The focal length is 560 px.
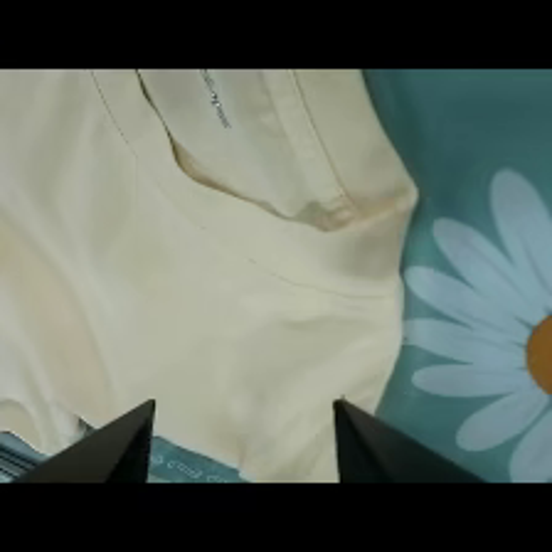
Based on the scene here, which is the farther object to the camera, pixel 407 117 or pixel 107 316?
pixel 107 316

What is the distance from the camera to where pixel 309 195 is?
0.20 metres

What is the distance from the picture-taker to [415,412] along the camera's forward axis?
0.703ft

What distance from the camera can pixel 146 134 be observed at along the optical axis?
228mm

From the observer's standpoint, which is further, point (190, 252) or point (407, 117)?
point (190, 252)

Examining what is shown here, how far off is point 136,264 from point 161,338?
0.04 m

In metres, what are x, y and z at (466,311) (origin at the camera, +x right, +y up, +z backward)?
(0.073, -0.002, -0.182)

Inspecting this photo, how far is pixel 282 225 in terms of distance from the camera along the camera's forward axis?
0.684 ft

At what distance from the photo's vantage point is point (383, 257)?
0.19 m

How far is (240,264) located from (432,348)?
0.08 m

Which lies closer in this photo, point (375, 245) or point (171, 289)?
point (375, 245)

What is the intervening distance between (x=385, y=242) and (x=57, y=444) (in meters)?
0.32

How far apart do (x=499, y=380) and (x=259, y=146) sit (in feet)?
0.37

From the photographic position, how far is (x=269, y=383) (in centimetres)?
25.4

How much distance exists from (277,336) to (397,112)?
0.10m

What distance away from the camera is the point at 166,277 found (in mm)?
261

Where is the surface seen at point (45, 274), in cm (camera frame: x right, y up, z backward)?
(-10.9, 1.8, -31.9)

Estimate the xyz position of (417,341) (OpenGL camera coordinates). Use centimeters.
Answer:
(6.2, -1.2, -19.7)

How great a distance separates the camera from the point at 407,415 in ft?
0.71

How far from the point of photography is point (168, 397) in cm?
31.1

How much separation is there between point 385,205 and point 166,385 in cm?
17.0
